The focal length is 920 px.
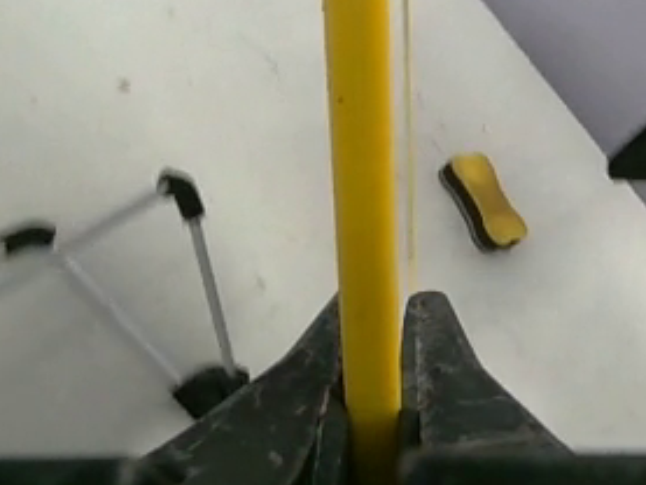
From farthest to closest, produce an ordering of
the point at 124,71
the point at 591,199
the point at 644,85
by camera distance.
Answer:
the point at 644,85, the point at 591,199, the point at 124,71

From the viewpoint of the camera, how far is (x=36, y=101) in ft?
1.620

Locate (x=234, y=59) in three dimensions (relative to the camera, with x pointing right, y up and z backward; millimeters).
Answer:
(-55, 117, -590)

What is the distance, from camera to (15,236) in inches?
17.31

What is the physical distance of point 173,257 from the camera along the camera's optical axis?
488 millimetres

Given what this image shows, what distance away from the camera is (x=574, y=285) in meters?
0.659

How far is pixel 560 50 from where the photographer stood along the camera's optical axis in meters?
0.822

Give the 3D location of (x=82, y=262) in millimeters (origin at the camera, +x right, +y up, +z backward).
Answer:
(-115, -9, -459)

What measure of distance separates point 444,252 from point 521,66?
255mm

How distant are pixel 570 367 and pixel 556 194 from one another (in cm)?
15.7

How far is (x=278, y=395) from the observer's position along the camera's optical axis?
0.099 meters

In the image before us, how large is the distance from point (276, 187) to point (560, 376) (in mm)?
227

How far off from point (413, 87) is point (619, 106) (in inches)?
9.35

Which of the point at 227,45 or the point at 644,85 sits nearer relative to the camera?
the point at 227,45

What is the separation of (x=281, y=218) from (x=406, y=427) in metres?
0.453

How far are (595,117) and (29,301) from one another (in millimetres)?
565

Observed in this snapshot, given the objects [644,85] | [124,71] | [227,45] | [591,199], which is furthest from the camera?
[644,85]

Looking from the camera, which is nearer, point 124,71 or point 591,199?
point 124,71

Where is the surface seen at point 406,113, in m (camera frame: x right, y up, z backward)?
(0.060, 0.092, -0.645)

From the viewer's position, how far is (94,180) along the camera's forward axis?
487 millimetres

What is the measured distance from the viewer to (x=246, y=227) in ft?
1.719

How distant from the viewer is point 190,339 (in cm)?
46.8
